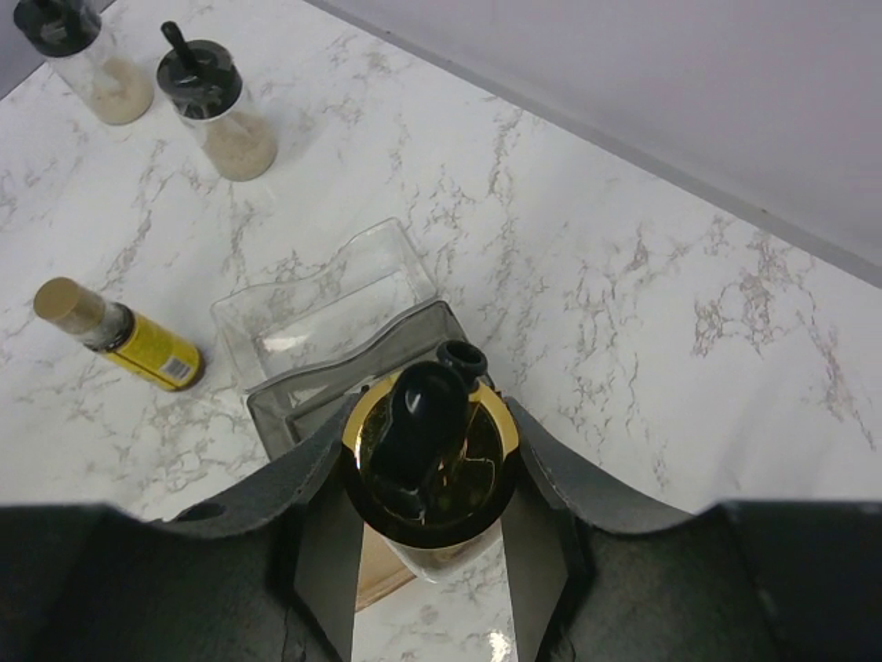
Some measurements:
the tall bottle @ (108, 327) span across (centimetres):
3.6
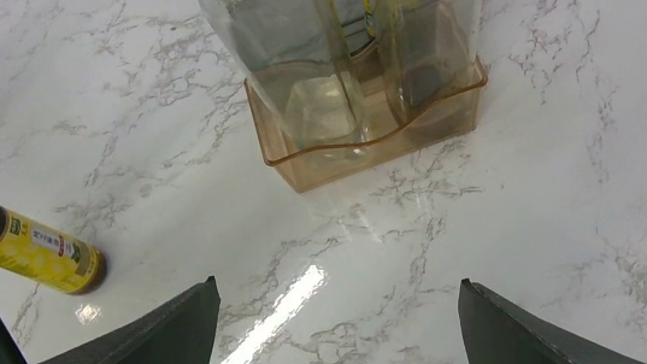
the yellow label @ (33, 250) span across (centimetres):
3.8
